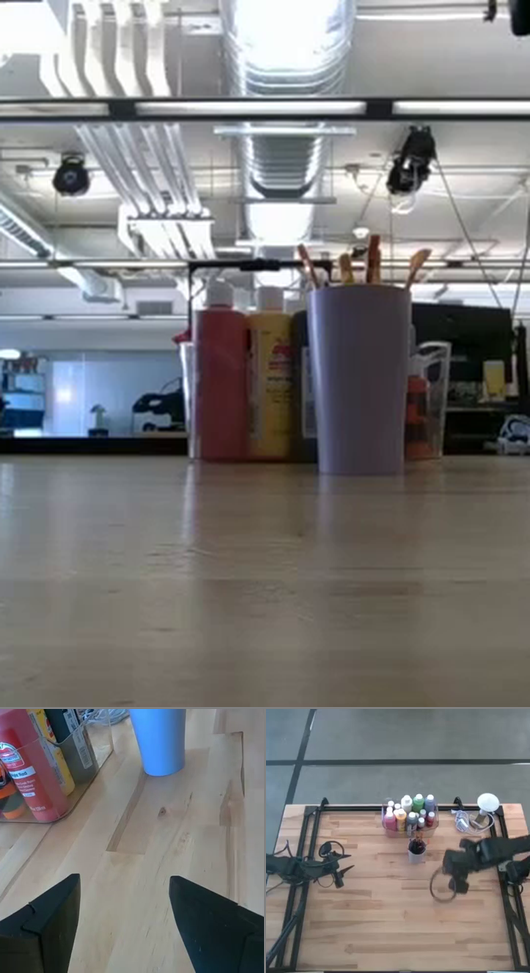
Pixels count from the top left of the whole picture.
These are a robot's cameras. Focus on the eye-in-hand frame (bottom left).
Q: what's the side-to-side gap from the fingers to the taller red bottle seen at <17, 765>
[cm] Roughly is fine.
A: I'd say 10 centimetres left.
Q: How far should the fingers shift up or down, in the wrist frame, to be in line with the taller red bottle seen at <17, 765>, in cm? Roughly is fine.
A: 5 centimetres up in the tool frame.
Q: Forward distance along the approach axis, fingertips to the taller red bottle seen at <17, 765>, in cm? Roughly is fine.
A: 17 centimetres forward.
